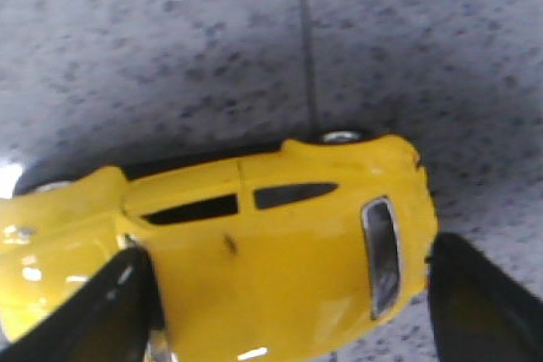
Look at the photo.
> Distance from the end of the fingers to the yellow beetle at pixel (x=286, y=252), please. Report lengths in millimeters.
9 mm away.
